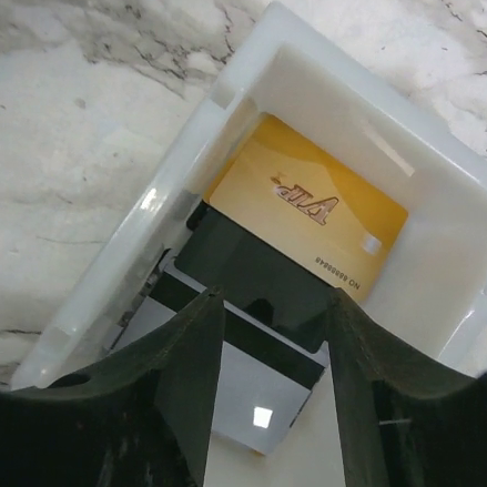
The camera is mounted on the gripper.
sideways offset the gold card at <282, 188> vs gripper Answer: Right by 0.2 cm.
What is the depth gap between the gripper fingertips and the gold card at <282, 188>, along the approach direction only? Answer: 6.9 cm.
